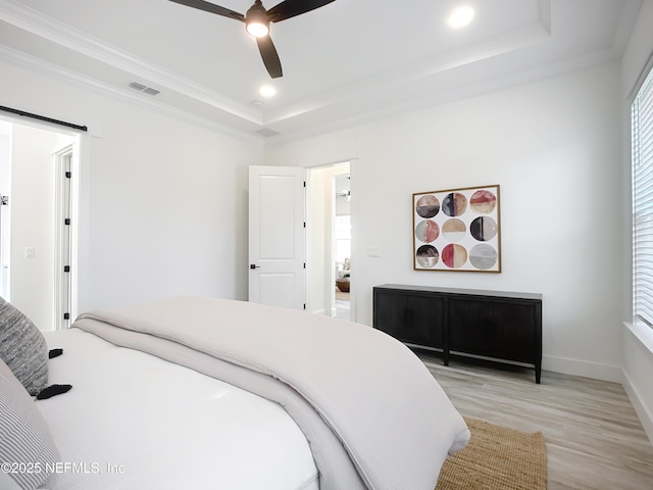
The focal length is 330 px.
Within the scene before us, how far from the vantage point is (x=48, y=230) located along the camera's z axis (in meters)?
4.05

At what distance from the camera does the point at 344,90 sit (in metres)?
3.68

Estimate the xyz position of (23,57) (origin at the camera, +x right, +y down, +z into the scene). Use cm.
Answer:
(-251, -155, 278)

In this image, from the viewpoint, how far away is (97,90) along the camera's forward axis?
3254 mm

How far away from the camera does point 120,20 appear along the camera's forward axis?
2.55 m

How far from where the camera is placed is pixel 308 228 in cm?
475

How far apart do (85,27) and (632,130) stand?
4.24 m

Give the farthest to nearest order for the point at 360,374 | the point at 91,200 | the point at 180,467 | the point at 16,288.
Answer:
1. the point at 16,288
2. the point at 91,200
3. the point at 360,374
4. the point at 180,467

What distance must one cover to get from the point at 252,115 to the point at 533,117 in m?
3.14

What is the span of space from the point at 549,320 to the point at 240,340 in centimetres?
295

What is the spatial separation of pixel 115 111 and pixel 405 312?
359 centimetres

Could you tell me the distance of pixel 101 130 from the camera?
329 cm

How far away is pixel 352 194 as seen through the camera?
13.8ft

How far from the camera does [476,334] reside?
3.04 meters

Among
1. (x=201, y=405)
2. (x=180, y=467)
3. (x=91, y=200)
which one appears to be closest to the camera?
(x=180, y=467)

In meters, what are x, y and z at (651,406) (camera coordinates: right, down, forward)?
(1.95, 0.97, 2.01)

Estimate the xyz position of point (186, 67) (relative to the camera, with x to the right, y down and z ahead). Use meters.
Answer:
(-1.36, -1.71, 3.24)

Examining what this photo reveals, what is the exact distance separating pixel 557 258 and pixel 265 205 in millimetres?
3321

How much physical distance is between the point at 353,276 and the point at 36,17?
3.65 metres

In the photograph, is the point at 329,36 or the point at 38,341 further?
the point at 329,36

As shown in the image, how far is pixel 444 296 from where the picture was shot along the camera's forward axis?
3.19 metres

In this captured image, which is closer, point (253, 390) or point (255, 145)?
point (253, 390)

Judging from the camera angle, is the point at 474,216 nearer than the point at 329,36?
No
